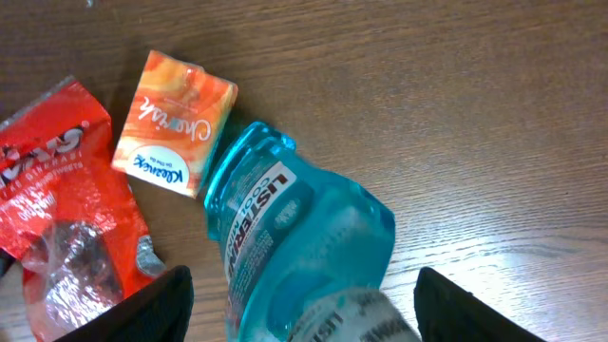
Q1. Tell the distance of the fingers tips to the blue mouthwash bottle.
A1. 0.016 metres.

Q2. My hand camera: how far up or down to the orange tissue pack from my aim?
A2. 0.019 metres up.

Q3. Where along the depth axis is the orange tissue pack, counting from the camera?
a. 0.093 metres
b. 0.187 metres
c. 0.132 metres
A3. b

Q4. fingertips to the red snack bag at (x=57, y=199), forward component along the tool axis only?
a. 0.058 metres
b. 0.083 metres
A4. b

